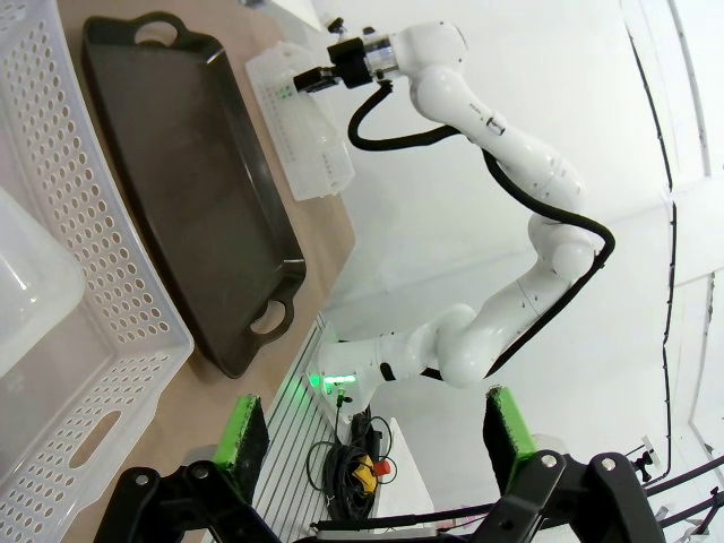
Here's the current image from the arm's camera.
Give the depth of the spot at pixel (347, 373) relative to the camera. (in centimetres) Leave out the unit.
97.9
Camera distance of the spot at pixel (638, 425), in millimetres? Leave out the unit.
2049
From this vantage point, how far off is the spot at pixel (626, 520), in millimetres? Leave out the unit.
65
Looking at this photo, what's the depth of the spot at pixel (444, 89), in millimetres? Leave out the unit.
605
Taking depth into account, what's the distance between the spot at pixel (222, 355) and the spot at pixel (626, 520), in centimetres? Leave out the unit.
39.8
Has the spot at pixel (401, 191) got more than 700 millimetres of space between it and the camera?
Yes.
